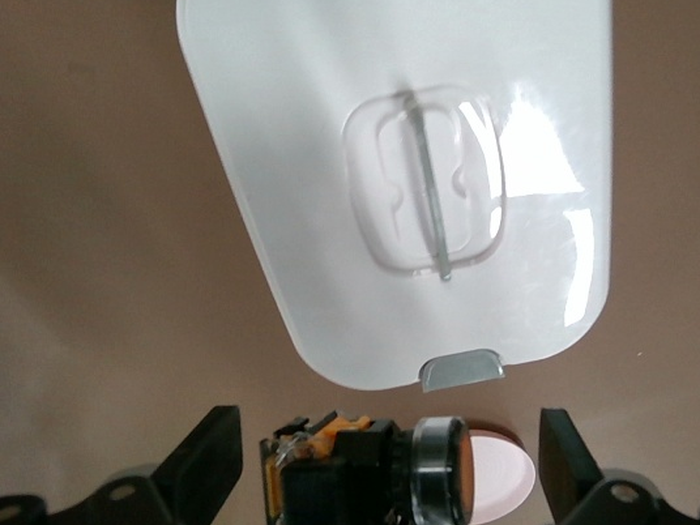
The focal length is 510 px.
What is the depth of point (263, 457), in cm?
18.4
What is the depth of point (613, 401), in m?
0.635
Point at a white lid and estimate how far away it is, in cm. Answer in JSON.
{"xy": [315, 42], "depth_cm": 27.4}
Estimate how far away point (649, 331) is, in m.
0.587
